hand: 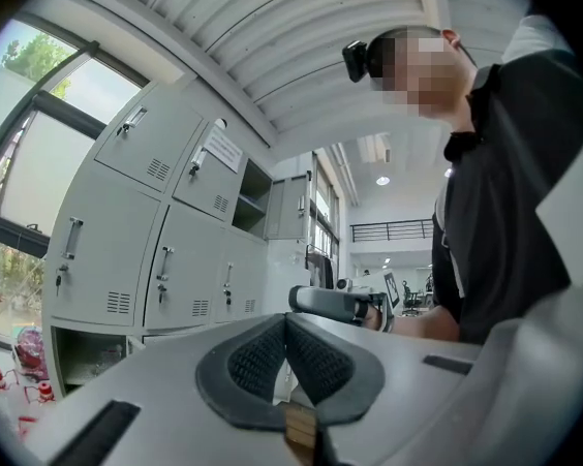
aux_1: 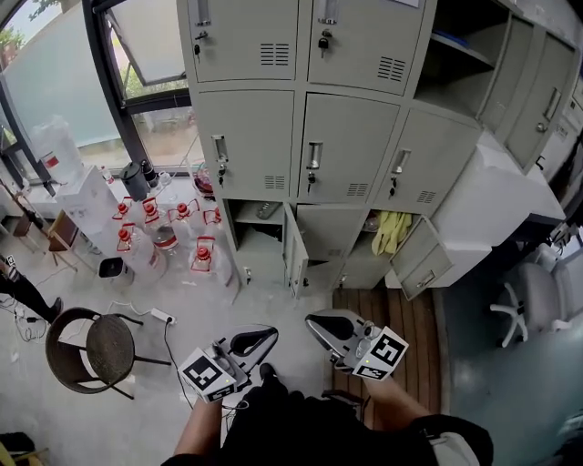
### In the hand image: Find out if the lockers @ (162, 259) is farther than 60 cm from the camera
no

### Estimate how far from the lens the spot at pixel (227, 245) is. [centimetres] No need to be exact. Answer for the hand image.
68

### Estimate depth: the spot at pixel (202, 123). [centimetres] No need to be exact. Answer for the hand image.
57

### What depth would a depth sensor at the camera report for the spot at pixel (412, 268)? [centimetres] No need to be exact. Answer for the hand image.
533

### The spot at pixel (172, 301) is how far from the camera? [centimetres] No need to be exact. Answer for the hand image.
42

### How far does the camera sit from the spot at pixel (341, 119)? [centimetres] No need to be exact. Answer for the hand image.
143

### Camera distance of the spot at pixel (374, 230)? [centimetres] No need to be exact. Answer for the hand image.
611

